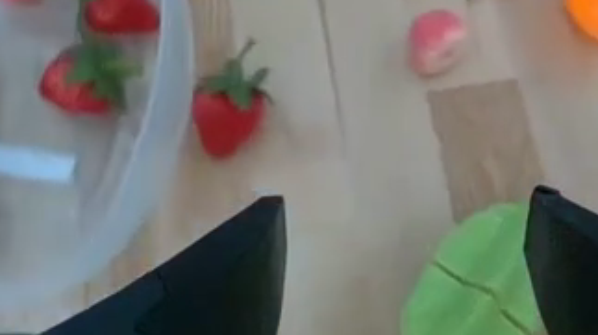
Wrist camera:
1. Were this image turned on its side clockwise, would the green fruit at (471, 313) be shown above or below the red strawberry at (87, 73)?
Below.
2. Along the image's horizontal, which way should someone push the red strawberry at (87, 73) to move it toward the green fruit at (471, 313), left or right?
Right.
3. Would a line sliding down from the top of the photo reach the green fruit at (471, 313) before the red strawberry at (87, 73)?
No.
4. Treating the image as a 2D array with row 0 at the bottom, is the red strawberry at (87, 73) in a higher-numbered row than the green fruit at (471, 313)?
Yes.
